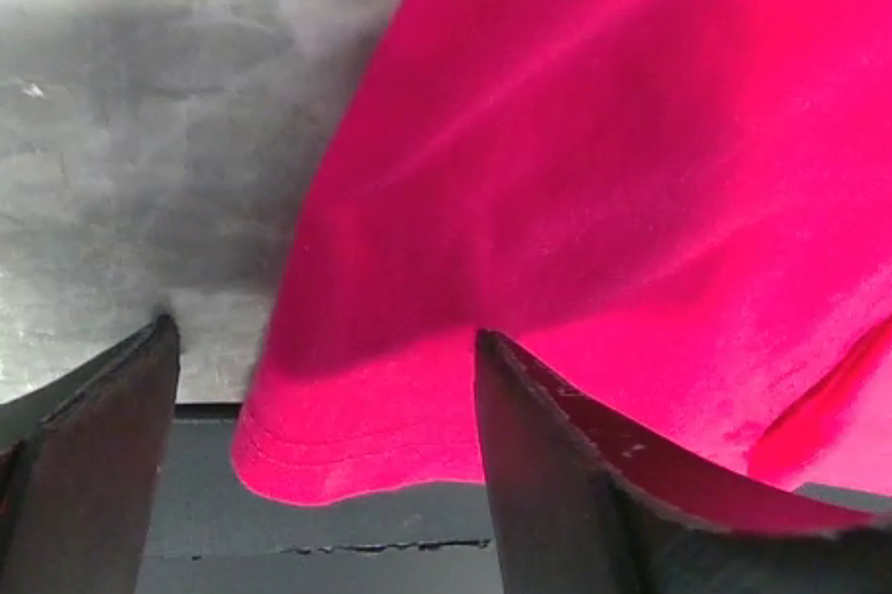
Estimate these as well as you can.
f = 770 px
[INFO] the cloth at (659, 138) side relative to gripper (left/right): right
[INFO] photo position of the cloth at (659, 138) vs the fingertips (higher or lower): higher
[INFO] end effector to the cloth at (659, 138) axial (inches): 0.4
